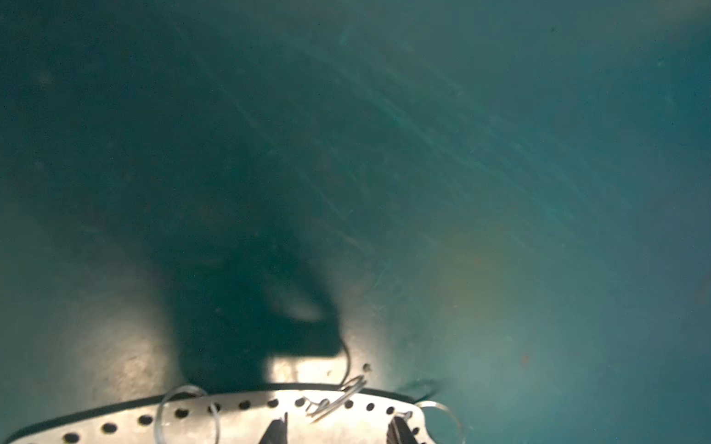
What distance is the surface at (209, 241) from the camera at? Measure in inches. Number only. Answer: 3.4
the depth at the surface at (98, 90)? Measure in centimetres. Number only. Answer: 7.3
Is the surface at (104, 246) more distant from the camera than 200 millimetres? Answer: no
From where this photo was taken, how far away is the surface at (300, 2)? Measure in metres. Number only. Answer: 0.088
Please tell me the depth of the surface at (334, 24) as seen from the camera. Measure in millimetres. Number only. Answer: 92
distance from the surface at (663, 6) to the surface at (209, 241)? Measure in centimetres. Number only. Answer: 18.8
